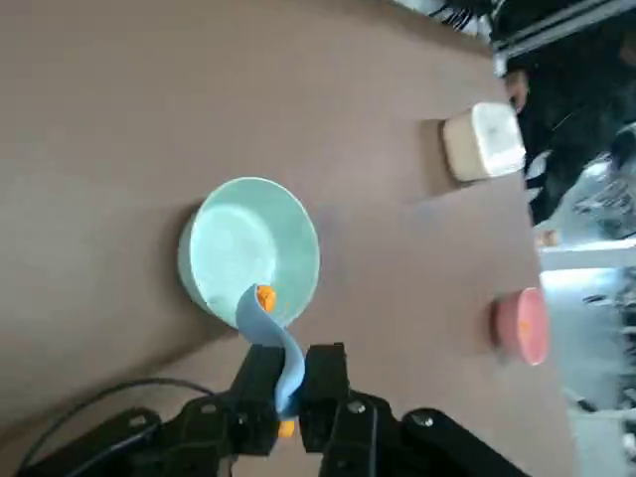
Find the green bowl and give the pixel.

(x=248, y=254)

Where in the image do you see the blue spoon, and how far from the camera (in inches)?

(x=266, y=324), 6.4 in

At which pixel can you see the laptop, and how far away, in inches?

not in view

